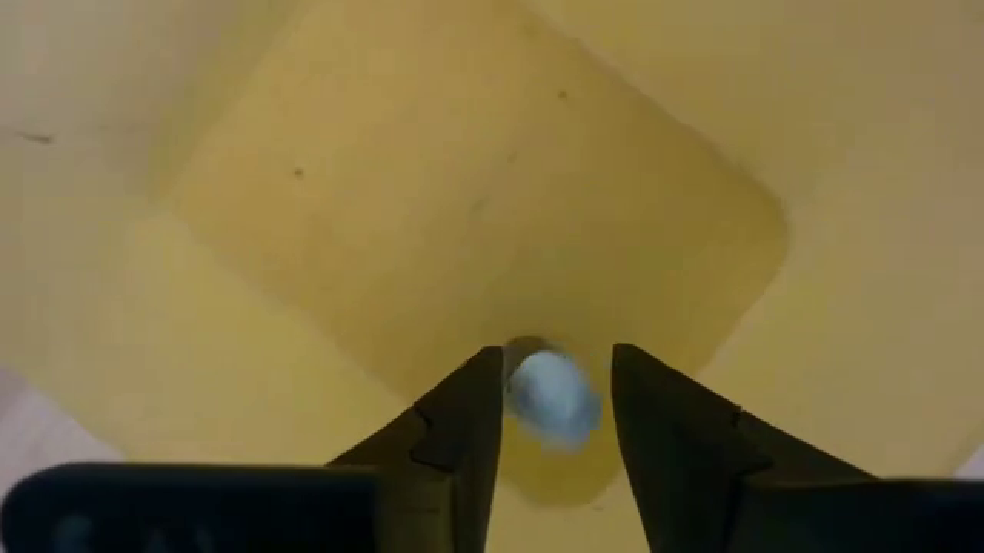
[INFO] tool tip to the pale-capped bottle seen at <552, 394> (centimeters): 1.2
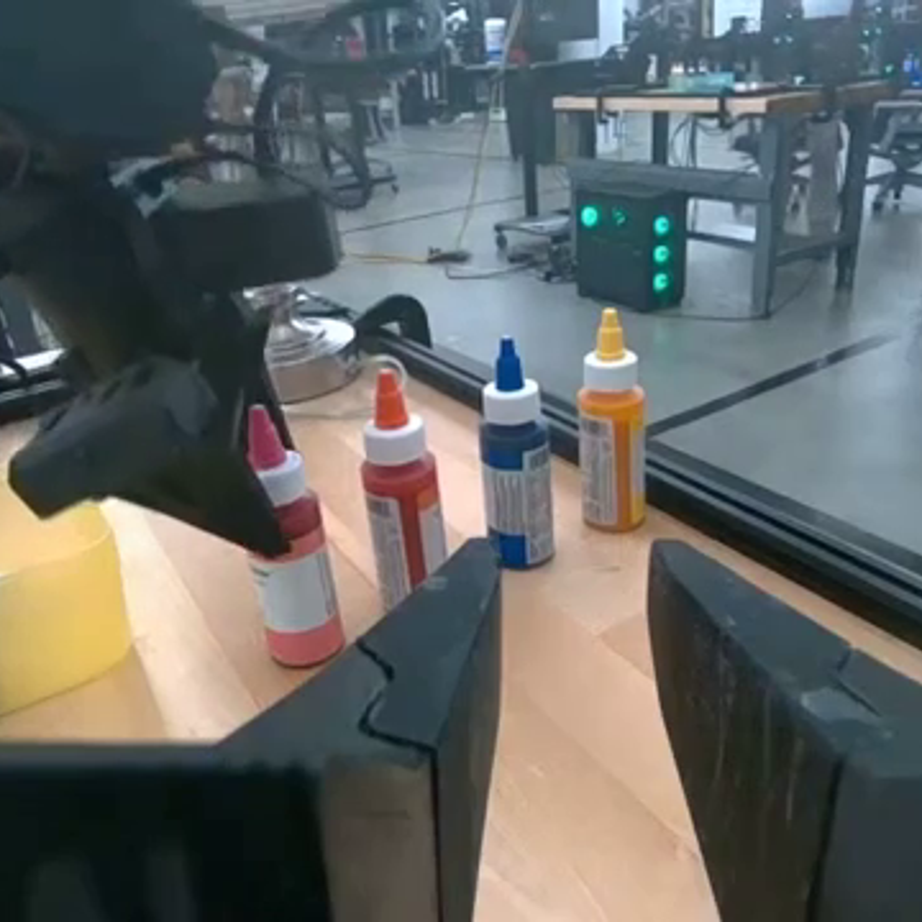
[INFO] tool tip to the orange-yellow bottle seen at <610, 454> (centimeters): 33.8
